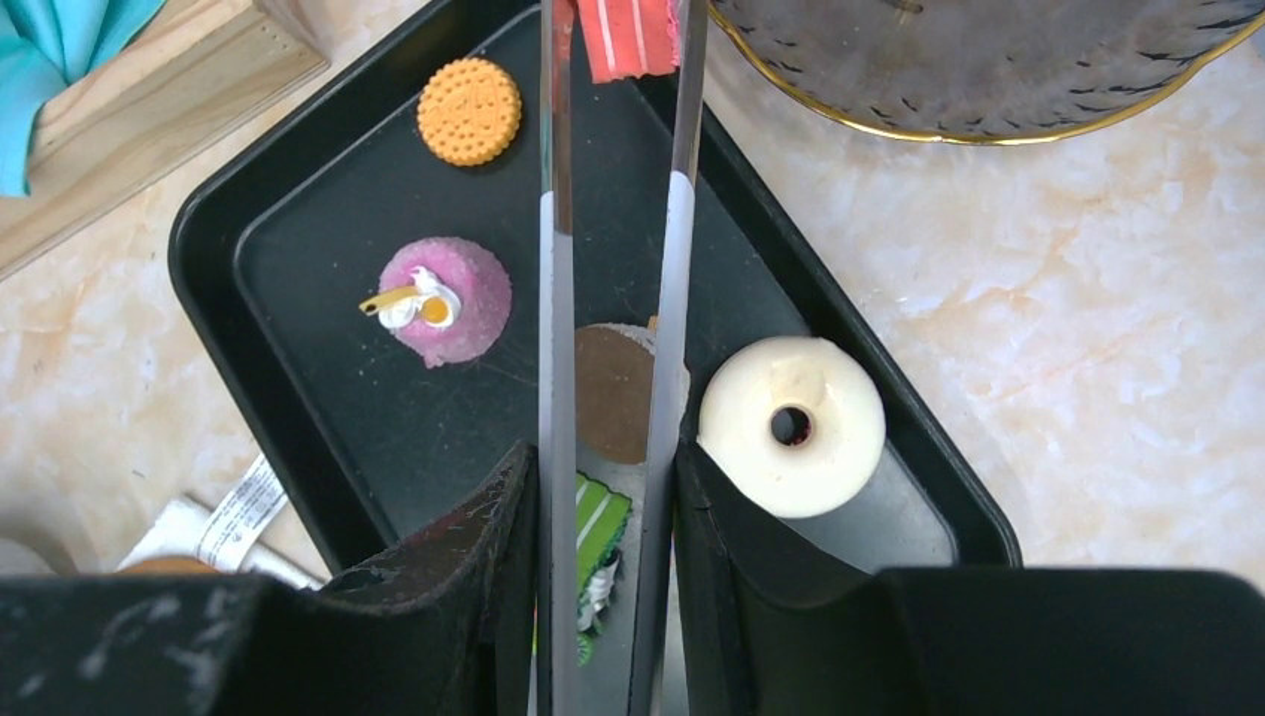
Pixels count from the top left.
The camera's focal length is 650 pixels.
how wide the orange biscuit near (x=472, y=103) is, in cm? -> The real-world width of the orange biscuit near (x=472, y=103) is close to 4.8 centimeters.
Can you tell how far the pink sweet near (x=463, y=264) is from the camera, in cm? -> The pink sweet near (x=463, y=264) lies at roughly 26.7 centimeters from the camera.
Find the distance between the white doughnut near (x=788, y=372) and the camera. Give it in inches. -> Looking through the camera, the white doughnut near (x=788, y=372) is about 9.4 inches away.
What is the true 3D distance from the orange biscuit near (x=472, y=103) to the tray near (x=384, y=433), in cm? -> The direct distance between the orange biscuit near (x=472, y=103) and the tray near (x=384, y=433) works out to 15.5 centimeters.
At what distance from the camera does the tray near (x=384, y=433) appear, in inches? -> The tray near (x=384, y=433) has a depth from the camera of 11.8 inches.
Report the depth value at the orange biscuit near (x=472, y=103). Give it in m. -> The orange biscuit near (x=472, y=103) sits 0.286 meters from the camera.
